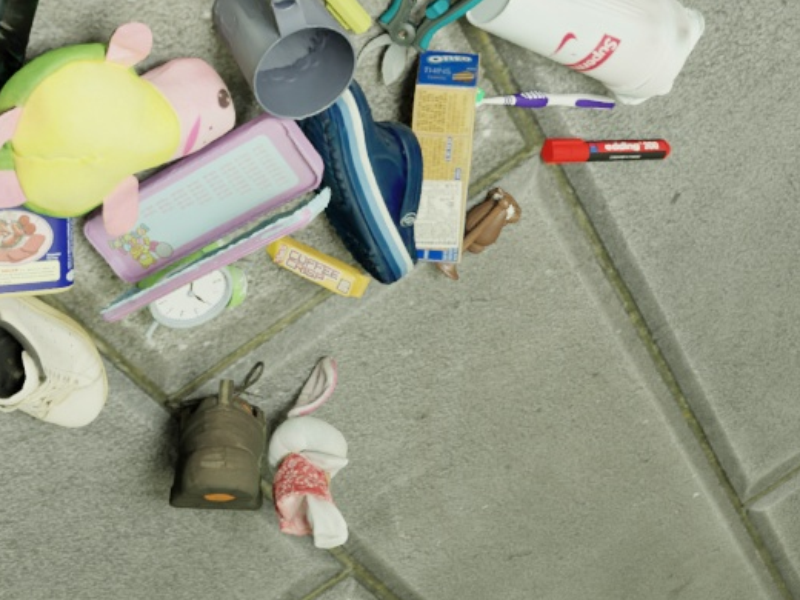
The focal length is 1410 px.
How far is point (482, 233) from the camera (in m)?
1.354
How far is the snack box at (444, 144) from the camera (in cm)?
127.4
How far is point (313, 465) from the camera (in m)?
1.355
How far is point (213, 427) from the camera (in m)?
1.345
